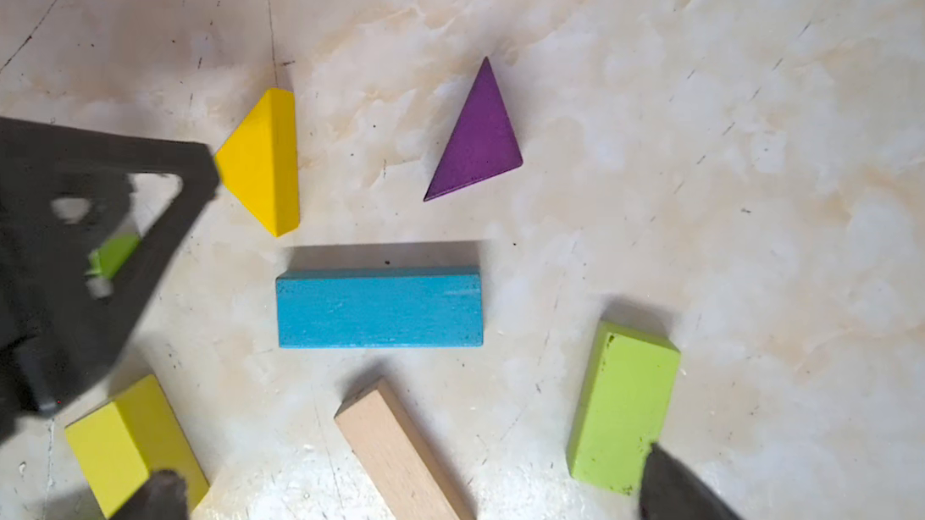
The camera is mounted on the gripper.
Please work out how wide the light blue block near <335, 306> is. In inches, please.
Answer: About 1.2 inches
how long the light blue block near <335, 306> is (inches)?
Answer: About 3.5 inches
